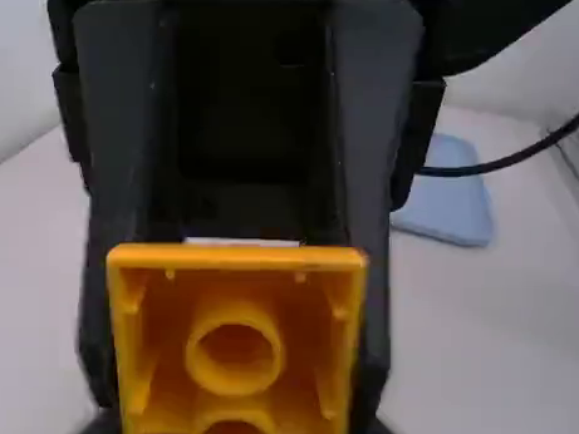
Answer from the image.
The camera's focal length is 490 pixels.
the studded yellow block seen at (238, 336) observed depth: 2.8 in
